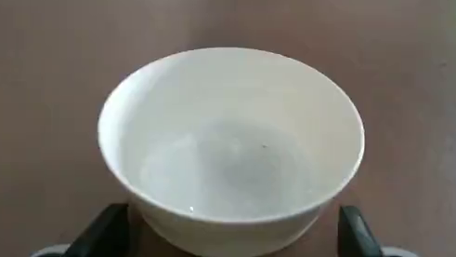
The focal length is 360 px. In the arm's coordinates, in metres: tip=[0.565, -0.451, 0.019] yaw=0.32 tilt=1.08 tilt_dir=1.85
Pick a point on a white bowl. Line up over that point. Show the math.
White bowl: at (231, 148)
Spot straight below the gripper: (234, 225)
Gap right in the image ≈ -0.005 m
Gap up in the image ≈ 0.043 m
Image right, in the arm's axes = (cos(yaw), sin(yaw)) = (cos(0.32), sin(0.32)) = (0.949, 0.315)
Image up, in the arm's axes = (-sin(yaw), cos(yaw)) = (-0.315, 0.949)
Move = gap right × image right + gap up × image up = -0.005 × (0.949, 0.315) + 0.043 × (-0.315, 0.949) = (-0.018, 0.039) m
Goal = tip + move = (0.565, -0.451) + (-0.018, 0.039) = (0.547, -0.412) m
Distance to move = √((-0.018)² + 0.039²) = 0.043 m
Lined up already (within 0.02 m)? 0.043 ≥ 0.02, so no
